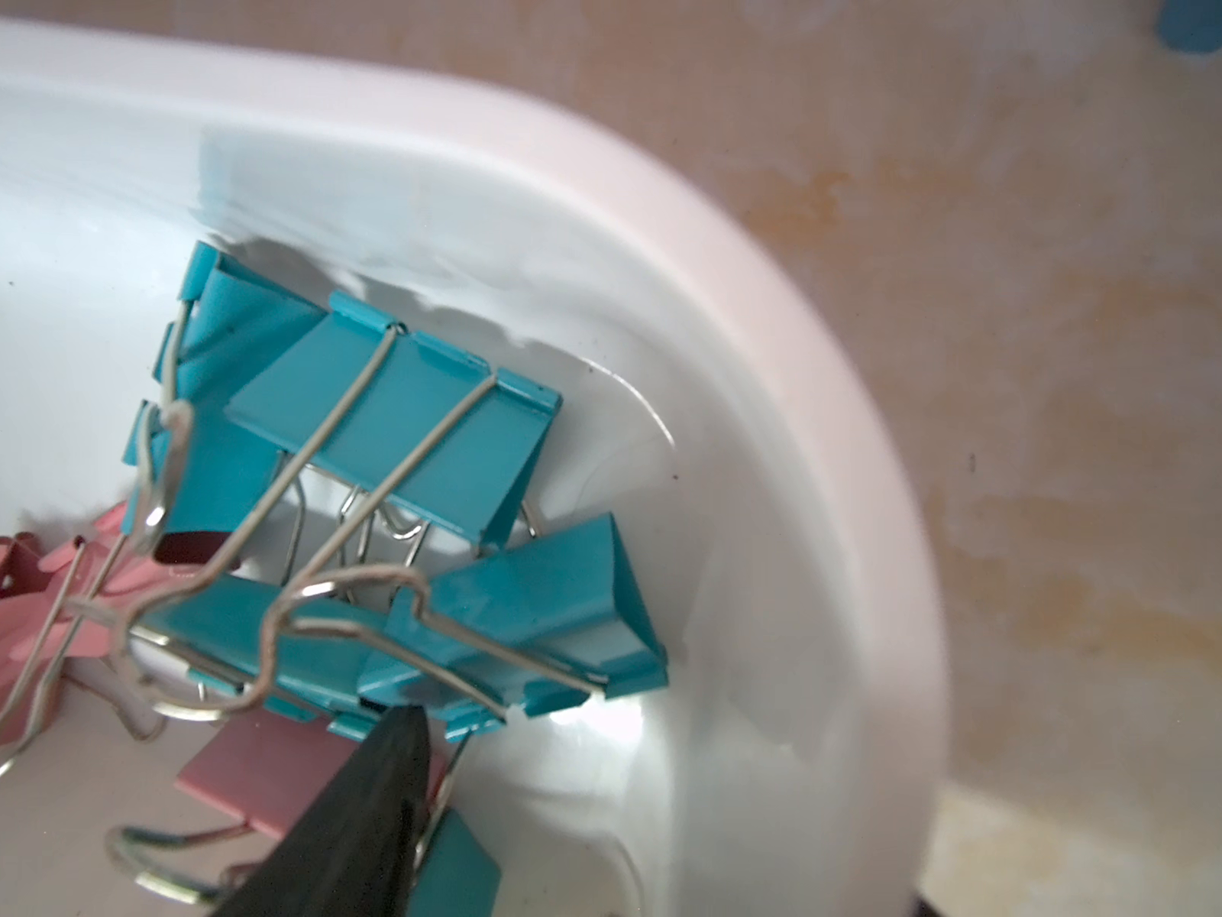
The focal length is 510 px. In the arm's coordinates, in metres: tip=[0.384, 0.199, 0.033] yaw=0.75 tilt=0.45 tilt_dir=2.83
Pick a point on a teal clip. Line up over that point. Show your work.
Teal clip: at (519, 626)
Spot straight below the gripper: (567, 717)
Offset right in the image ≈ -0.006 m
Offset up in the image ≈ 0.021 m
Image right, in the arm's axes = (cos(yaw), sin(yaw)) = (cos(0.75), sin(0.75)) = (0.732, 0.682)
Image up, in the arm's axes = (-sin(yaw), cos(yaw)) = (-0.682, 0.732)
Move = offset right × image right + offset up × image up = -0.006 × (0.732, 0.682) + 0.021 × (-0.682, 0.732) = (-0.019, 0.011) m
New position = tip + move = (0.384, 0.199) + (-0.019, 0.011) = (0.365, 0.210) m
Length of the move = √((-0.019)² + 0.011²) = 0.022 m
Lined up to begin with (within 0.02 m)? 0.022 ≥ 0.02, so no
